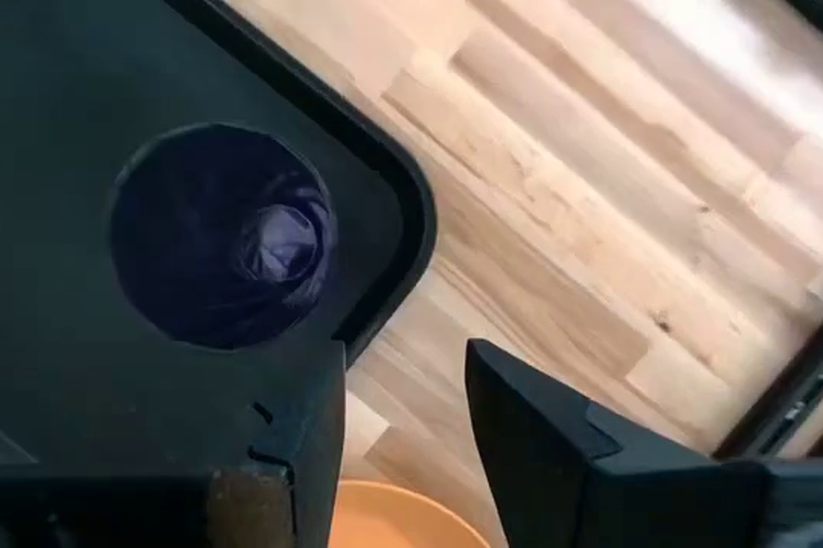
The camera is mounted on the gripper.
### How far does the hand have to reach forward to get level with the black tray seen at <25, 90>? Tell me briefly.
The axial distance from the jaws to the black tray seen at <25, 90> is 10.6 inches.

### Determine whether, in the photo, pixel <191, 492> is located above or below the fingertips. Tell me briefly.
Pixel <191, 492> appears below the fingertips in the photo.

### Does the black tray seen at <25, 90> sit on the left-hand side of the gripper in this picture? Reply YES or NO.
YES

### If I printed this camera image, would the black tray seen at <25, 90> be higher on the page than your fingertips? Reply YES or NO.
YES.

